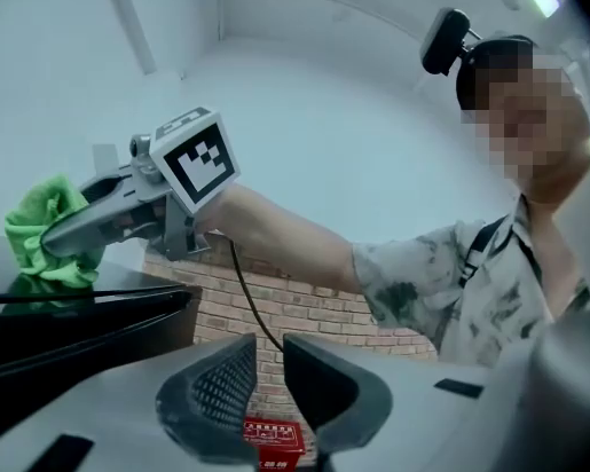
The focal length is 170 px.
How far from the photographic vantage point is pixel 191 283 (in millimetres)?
677

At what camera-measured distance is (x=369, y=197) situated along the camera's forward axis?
2.724 ft

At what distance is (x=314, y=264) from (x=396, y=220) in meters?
0.81

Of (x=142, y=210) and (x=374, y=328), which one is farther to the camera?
(x=374, y=328)

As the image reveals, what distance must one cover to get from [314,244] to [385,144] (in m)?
1.06

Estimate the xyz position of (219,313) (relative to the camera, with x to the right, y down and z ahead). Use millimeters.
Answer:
(-332, 347, 680)

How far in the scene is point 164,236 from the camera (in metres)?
0.14

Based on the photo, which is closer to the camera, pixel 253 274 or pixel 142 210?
pixel 142 210

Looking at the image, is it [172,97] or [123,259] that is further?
[172,97]

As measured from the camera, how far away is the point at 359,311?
0.84 m

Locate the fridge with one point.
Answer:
(20, 331)

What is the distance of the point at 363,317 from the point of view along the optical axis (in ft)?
2.75

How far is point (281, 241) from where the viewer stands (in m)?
0.22

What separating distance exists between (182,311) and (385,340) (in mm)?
1054

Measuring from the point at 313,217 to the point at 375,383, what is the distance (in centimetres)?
69.7

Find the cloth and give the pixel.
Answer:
(26, 228)

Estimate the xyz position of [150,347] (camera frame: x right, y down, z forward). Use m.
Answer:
(-0.158, 0.126, 0.131)

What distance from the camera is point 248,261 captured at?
76.0 cm

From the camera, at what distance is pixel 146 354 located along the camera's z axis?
0.12 m
